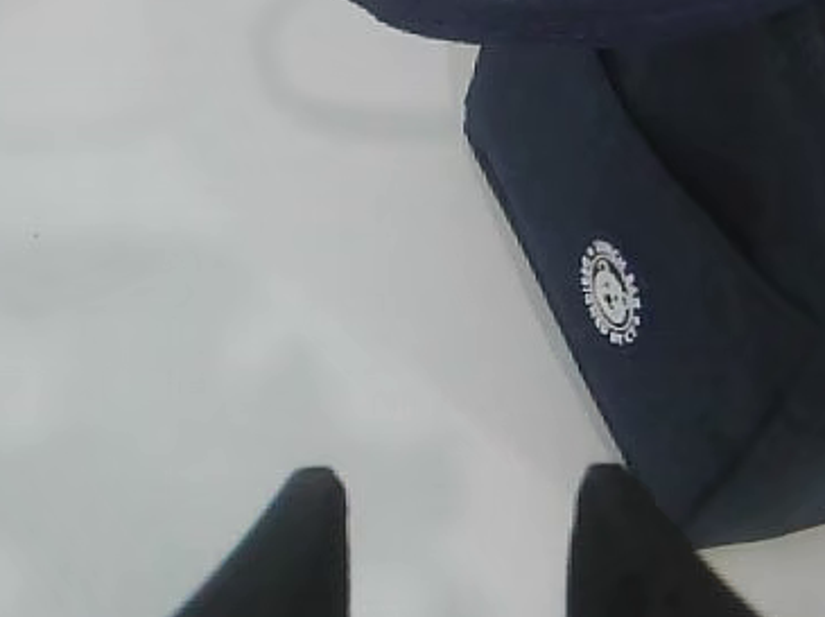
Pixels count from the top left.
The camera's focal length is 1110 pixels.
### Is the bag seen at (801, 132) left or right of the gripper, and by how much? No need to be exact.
right by 83 mm

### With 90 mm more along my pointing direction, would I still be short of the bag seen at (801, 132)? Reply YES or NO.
YES

